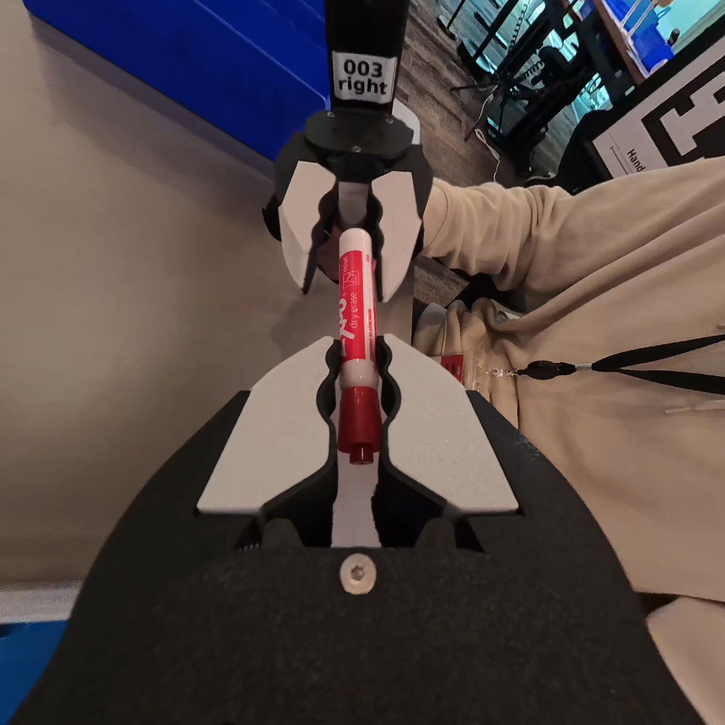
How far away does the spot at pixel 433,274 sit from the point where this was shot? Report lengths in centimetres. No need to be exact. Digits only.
162
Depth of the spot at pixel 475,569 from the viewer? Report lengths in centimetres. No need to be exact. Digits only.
5
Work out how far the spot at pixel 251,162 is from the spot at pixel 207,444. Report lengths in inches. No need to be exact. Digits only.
15
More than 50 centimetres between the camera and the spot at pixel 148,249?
No
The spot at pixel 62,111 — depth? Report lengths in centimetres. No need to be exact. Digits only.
27
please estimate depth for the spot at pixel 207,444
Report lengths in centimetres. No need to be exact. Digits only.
8
